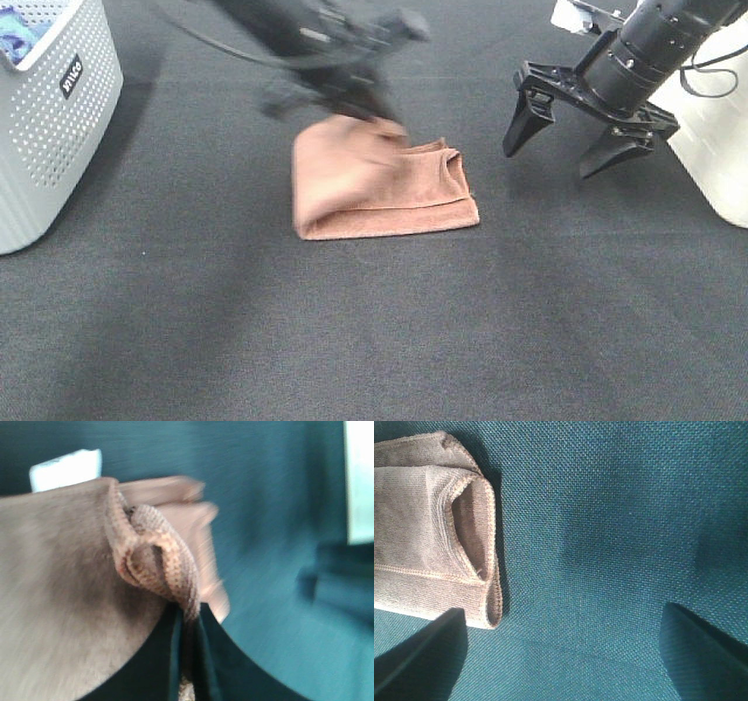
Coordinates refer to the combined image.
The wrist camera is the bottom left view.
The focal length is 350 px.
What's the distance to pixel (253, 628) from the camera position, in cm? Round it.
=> 31
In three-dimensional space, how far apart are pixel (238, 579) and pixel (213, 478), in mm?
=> 82
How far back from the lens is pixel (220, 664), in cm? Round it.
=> 8
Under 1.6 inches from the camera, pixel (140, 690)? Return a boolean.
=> false
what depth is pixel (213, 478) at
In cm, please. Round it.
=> 26
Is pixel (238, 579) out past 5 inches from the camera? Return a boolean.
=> true
